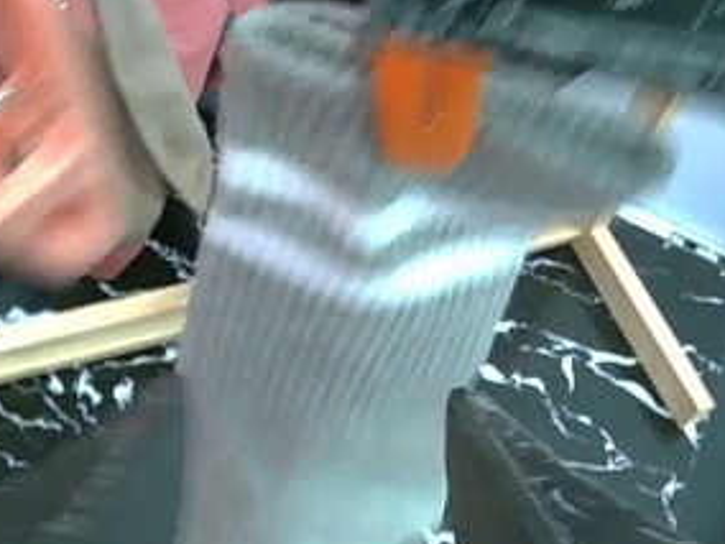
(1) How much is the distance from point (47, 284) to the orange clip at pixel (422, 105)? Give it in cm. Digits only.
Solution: 44.1
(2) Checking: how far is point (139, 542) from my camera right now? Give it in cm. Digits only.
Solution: 11.2
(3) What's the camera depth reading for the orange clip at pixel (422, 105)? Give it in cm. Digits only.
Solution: 13.8
